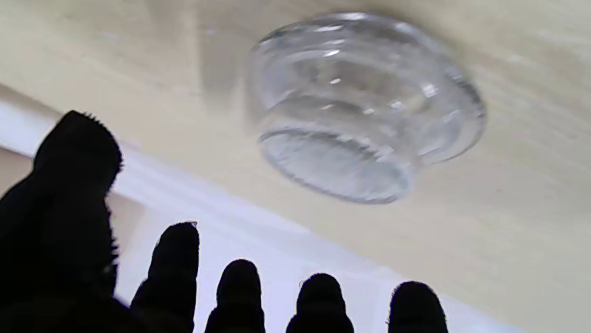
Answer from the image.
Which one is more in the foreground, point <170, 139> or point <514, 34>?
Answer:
Point <514, 34>
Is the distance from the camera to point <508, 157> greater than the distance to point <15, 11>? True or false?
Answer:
False
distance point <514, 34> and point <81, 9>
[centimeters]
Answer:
About 21.4 centimeters
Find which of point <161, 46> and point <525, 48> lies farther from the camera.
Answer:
Point <161, 46>
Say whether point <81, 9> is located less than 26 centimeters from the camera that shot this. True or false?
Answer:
True
